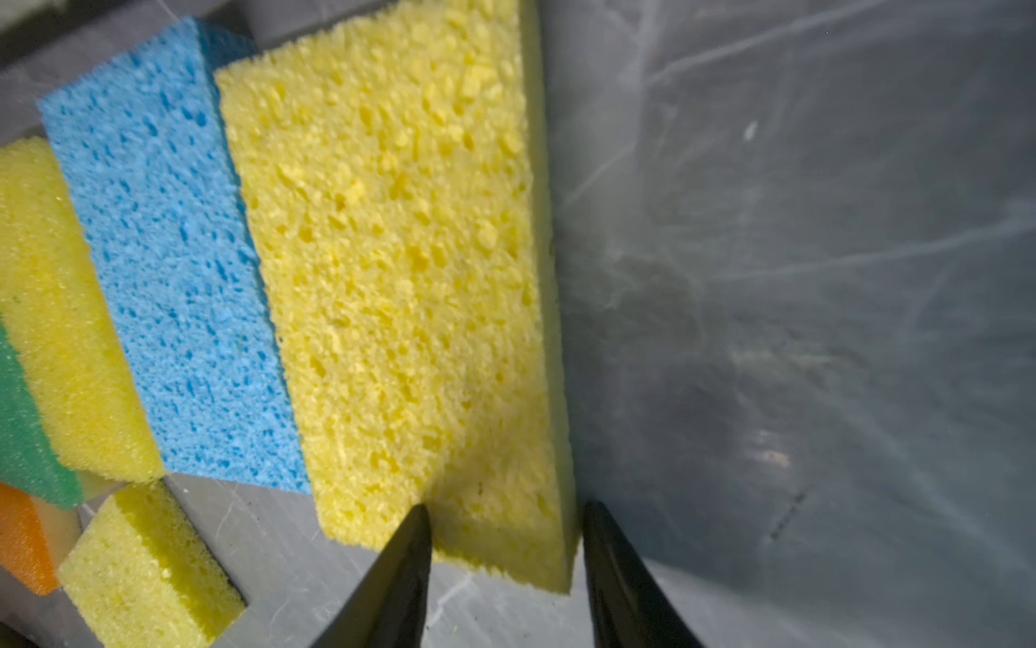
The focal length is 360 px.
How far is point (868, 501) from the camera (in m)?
0.074
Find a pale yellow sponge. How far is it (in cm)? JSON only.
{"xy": [386, 117], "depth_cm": 7.6}
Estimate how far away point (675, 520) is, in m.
0.089
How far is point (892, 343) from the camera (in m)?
0.067
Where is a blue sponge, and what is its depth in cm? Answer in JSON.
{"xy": [135, 122], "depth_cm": 9.9}
